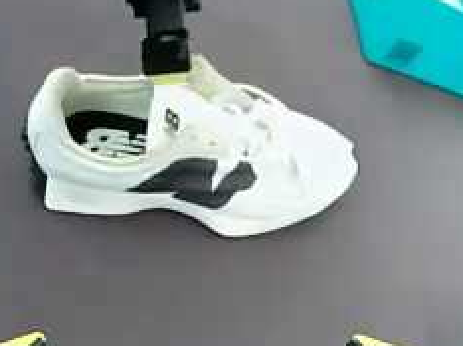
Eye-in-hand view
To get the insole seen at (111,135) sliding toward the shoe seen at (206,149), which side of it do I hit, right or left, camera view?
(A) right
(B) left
B
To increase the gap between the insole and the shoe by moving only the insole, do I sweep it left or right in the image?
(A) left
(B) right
A
